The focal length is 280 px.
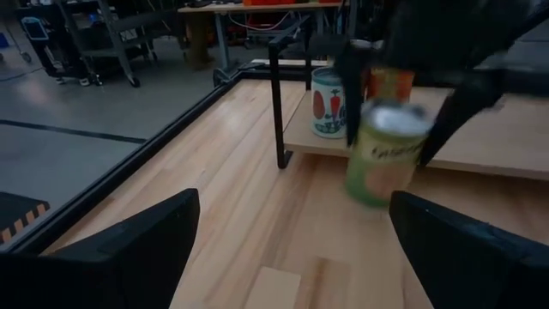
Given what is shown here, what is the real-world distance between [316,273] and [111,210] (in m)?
0.278

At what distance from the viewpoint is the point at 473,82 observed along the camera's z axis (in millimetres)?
208

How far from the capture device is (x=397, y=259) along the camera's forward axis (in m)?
0.281

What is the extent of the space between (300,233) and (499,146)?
28.2 cm

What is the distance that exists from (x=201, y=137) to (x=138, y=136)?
2.077 metres

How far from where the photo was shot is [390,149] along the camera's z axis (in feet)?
0.778

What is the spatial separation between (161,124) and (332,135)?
237.3 cm

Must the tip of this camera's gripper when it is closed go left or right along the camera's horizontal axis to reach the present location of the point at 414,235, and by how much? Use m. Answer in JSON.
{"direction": "right", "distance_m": 0.037}

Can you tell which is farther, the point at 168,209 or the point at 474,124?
the point at 474,124

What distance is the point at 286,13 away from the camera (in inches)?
127.57

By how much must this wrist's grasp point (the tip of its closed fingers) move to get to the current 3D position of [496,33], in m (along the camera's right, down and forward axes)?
(0.121, -0.092, 0.054)

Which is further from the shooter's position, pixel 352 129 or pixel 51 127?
pixel 51 127

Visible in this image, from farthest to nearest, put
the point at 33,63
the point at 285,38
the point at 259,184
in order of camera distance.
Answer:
the point at 33,63 > the point at 259,184 > the point at 285,38

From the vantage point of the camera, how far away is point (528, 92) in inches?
7.76

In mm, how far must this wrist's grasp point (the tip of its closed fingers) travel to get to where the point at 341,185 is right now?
282

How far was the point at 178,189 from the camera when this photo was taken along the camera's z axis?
0.395 m

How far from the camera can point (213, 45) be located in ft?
14.499

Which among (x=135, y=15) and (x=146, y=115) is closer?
(x=146, y=115)

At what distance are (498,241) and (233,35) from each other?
4.040 m

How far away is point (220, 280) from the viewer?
0.901 feet

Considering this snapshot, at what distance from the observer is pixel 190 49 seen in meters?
3.857

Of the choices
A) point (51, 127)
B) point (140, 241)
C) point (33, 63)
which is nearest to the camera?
point (140, 241)

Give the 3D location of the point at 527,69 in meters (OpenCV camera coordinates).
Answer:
(0.180, -0.062, 0.197)

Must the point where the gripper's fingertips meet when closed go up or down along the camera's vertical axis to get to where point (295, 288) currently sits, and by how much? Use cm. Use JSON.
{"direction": "down", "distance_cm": 10.6}

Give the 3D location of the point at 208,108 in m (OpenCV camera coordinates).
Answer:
(-0.151, -0.109, 0.621)

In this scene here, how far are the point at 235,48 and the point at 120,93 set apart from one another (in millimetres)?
1641

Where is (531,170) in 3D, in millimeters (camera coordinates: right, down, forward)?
(292, 15, 314)
